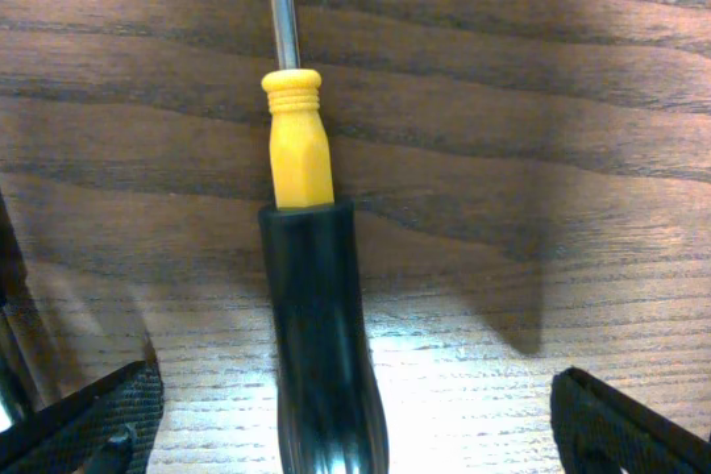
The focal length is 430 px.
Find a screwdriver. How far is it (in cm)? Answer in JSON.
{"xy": [331, 415], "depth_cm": 8.3}
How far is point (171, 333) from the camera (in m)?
0.097
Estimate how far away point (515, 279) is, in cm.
10.2
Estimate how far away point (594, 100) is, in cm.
9.4
